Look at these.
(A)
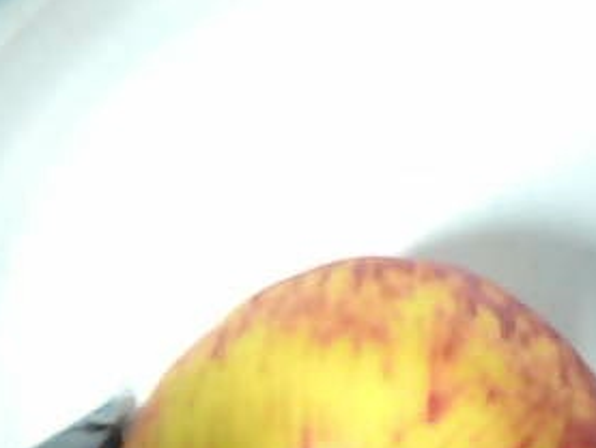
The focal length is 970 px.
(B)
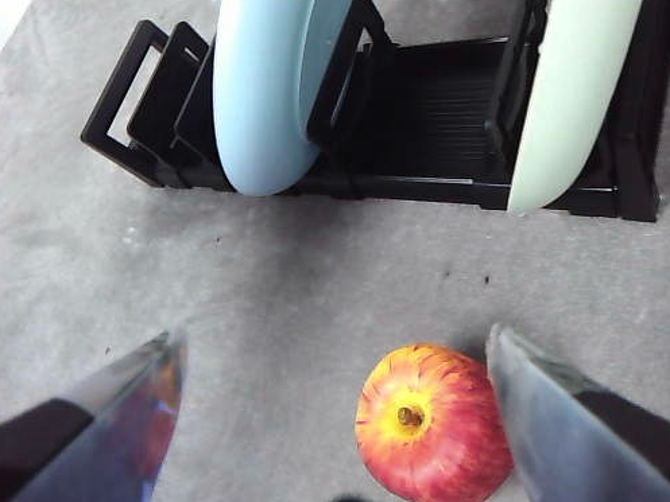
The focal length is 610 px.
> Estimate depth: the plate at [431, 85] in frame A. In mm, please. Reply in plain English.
The plate at [431, 85] in frame A lies at roughly 167 mm from the camera.
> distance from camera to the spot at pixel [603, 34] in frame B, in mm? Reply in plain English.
The estimated depth of the spot at pixel [603, 34] in frame B from the camera is 192 mm.
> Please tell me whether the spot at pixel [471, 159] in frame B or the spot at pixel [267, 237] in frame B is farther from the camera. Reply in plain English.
Comparing how far the spot at pixel [471, 159] in frame B and the spot at pixel [267, 237] in frame B are from the camera, the farther is the spot at pixel [267, 237] in frame B.
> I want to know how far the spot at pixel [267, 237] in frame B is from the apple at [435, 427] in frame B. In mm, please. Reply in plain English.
Between the spot at pixel [267, 237] in frame B and the apple at [435, 427] in frame B, the distance is 220 mm.
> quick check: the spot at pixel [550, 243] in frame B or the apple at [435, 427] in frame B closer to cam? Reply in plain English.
Of the apple at [435, 427] in frame B and the spot at pixel [550, 243] in frame B, the one nearer the lens is the apple at [435, 427] in frame B.
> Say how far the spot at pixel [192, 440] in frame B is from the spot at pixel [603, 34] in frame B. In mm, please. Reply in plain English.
The spot at pixel [192, 440] in frame B and the spot at pixel [603, 34] in frame B sit about 336 mm from each other.
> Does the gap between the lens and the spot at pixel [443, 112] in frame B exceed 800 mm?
No
